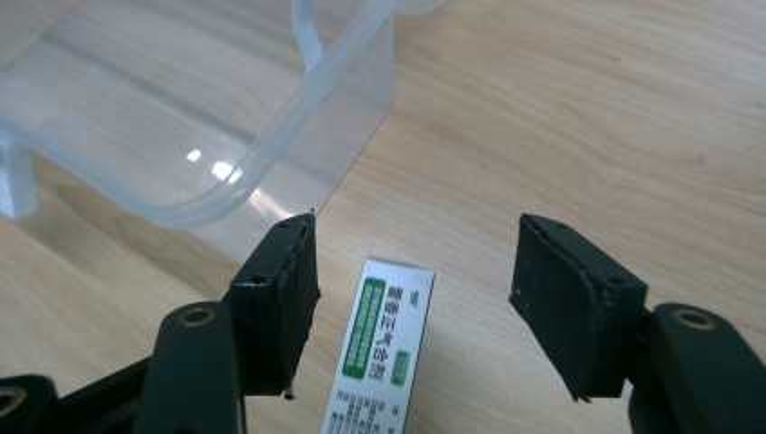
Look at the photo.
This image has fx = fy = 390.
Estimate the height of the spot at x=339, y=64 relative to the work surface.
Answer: about 9.8 centimetres
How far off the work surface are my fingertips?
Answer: about 13.1 centimetres
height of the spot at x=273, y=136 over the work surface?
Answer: about 10.2 centimetres
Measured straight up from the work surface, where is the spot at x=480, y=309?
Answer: about 0.0 centimetres
